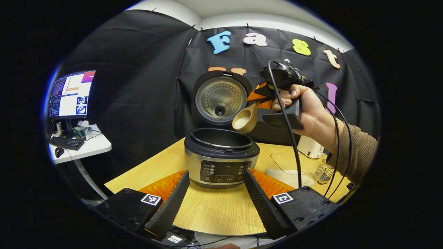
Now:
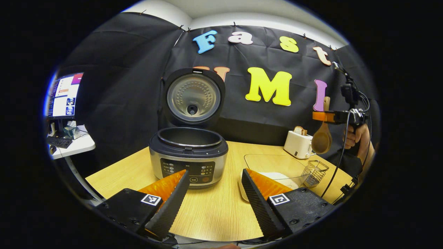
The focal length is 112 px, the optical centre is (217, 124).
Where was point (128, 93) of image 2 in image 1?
[143, 92]
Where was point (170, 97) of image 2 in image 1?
[199, 99]
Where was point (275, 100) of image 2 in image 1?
hidden
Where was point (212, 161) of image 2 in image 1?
[249, 161]
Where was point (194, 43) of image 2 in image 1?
[208, 43]
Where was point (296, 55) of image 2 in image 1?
[308, 58]
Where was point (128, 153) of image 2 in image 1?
[143, 152]
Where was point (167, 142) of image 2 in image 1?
[203, 143]
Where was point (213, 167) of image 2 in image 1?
[249, 167]
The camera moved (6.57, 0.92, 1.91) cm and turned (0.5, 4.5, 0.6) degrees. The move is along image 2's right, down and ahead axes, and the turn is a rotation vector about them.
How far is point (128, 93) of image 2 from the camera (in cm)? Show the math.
In image 1: (143, 92)
Lens distortion: too large to triangulate
Estimated depth ≈ 59.4 cm
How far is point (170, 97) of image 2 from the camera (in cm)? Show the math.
In image 1: (199, 99)
Lens distortion: too large to triangulate
Estimated depth ≈ 35.0 cm
